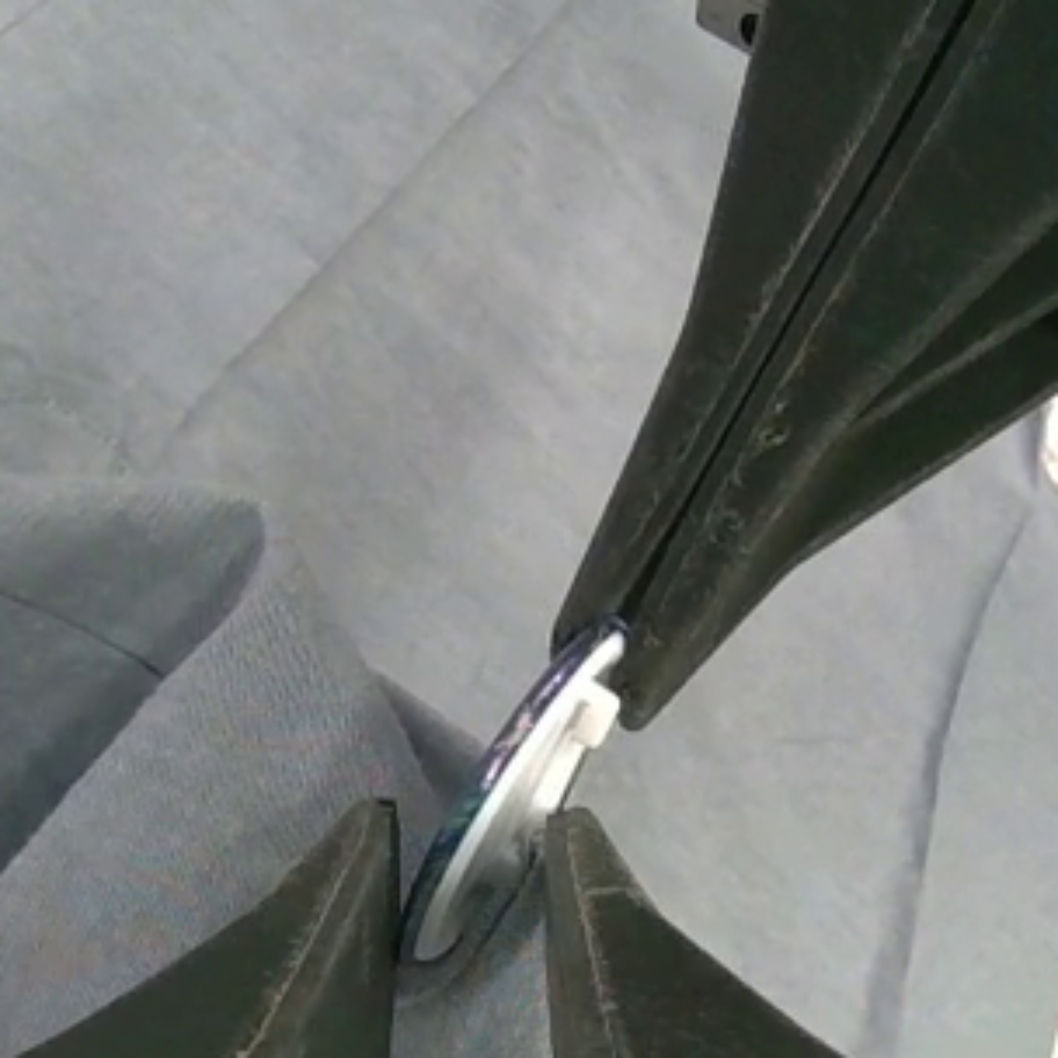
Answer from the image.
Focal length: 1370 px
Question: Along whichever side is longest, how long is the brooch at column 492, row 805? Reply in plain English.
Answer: The overall length of the brooch at column 492, row 805 works out to 1.6 inches.

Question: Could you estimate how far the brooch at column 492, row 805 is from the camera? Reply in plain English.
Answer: Measured from the camera, the brooch at column 492, row 805 is 5.3 inches away.

